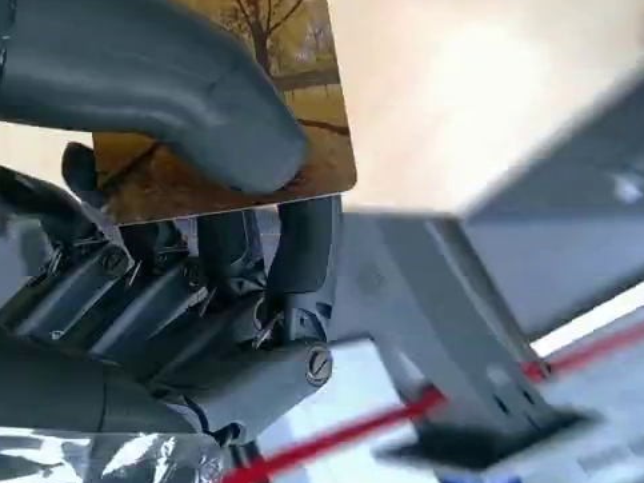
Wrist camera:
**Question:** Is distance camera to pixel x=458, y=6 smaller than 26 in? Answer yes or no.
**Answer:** yes

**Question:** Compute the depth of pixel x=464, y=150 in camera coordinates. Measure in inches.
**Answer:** Its depth is about 22.1 in.

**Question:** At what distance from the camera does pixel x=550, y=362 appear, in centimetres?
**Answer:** It's roughly 186.4 cm from the lens.

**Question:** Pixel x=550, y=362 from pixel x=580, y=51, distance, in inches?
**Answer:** I'd say 61.1 in.

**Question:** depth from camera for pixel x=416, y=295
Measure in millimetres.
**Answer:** About 1389 mm from the camera.

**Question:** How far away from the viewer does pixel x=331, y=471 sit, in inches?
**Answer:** The camera is 123.1 in from pixel x=331, y=471.

